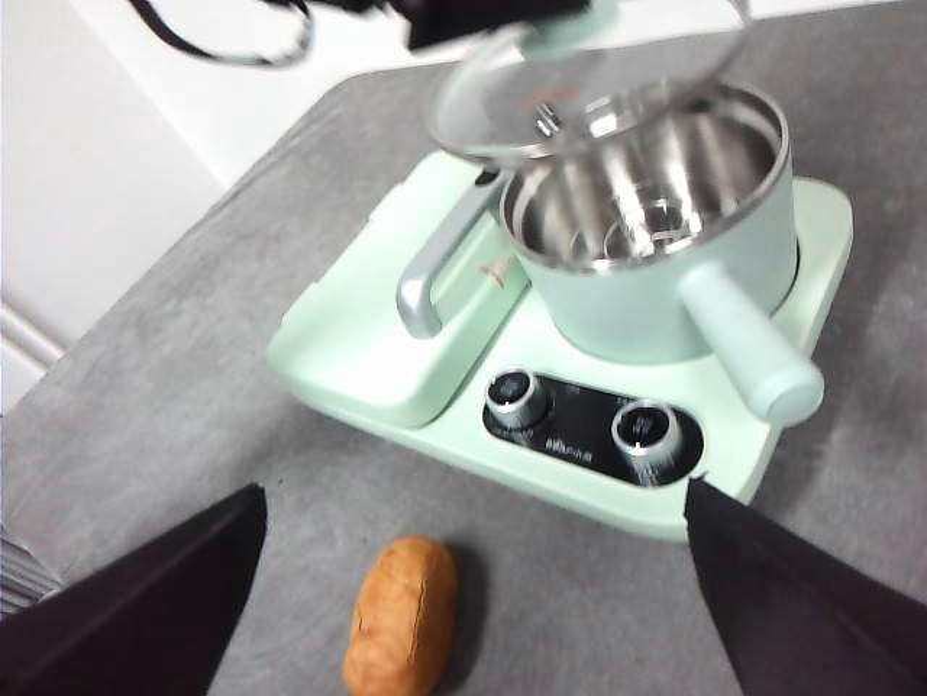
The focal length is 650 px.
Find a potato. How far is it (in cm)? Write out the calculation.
Position in the image: (397, 653)
Opposite edges: (354, 609), (453, 629)
Size in pixels = √((453 - 354)² + (629 - 609)²) = 101 px
Actual size ≈ 5.7 cm
Distance from the camera = focal length · actual size / size in pixels = 650 · 5.7 / 101 = 36.7 cm
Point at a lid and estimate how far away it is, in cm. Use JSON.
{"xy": [555, 86], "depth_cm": 34.3}
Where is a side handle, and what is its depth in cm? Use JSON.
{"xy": [413, 290], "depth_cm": 40.8}
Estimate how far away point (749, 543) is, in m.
0.096
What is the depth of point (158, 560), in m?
0.091
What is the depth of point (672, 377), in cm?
36.8
